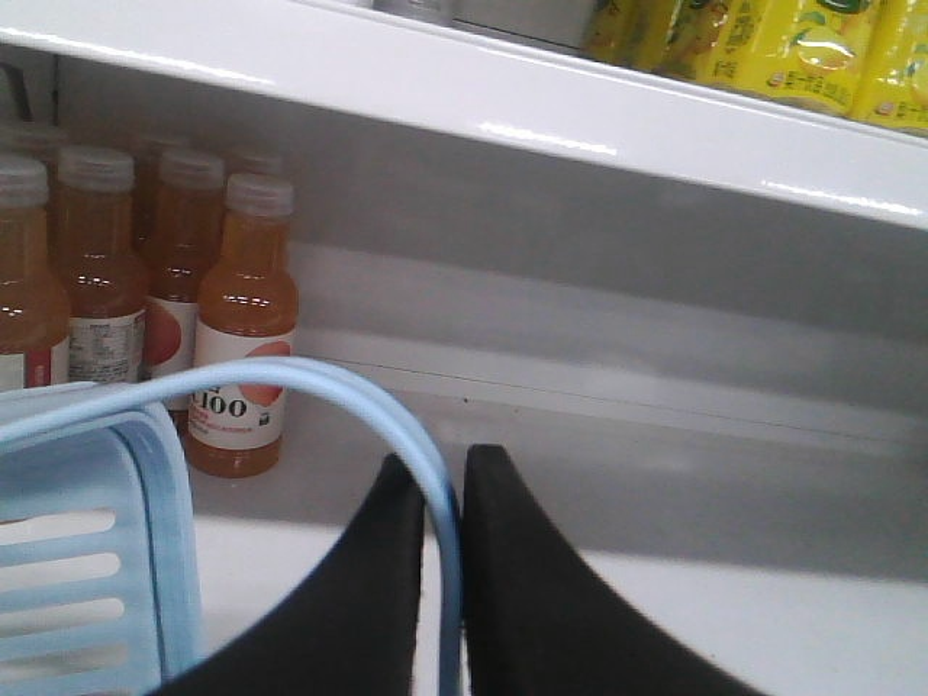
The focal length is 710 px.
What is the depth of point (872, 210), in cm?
27.3
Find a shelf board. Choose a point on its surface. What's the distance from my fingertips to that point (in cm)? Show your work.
Where the fingertips would meet: pixel (450, 492), depth ≈ 12.0 cm
Shelf board: pixel (324, 54), depth ≈ 22.0 cm
Forward = object depth - fingertip depth = 22.0 - 12.0 = 10.0 cm
Right of the fingertips ≈ -3.9 cm
Down from the fingertips ≈ -11.0 cm
Distance = sqrt(forward^2 + right^2 + down^2) = sqrt(10.0^2 + (-3.9)^2 + (-11.0)^2) = 15.4 cm
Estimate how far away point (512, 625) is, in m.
0.07
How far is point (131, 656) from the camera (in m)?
0.30
